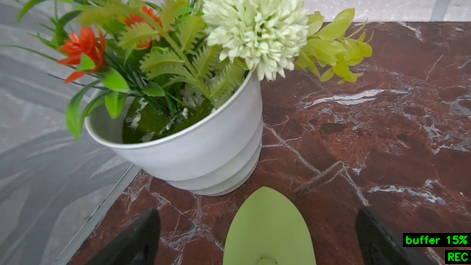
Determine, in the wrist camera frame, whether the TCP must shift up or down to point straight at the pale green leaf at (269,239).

down

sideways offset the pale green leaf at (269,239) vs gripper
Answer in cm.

right by 1.0 cm

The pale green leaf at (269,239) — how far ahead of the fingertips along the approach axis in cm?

around 4.0 cm

